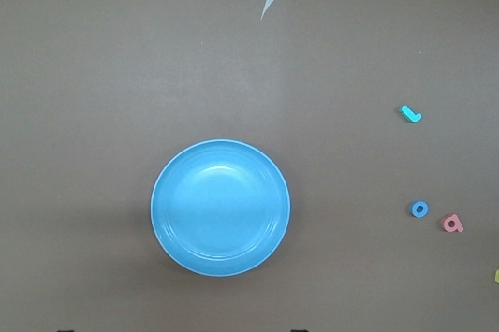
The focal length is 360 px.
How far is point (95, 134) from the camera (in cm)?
51.3
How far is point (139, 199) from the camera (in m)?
0.53
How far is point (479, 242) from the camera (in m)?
0.56
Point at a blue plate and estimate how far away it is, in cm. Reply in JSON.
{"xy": [219, 204], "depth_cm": 53.2}
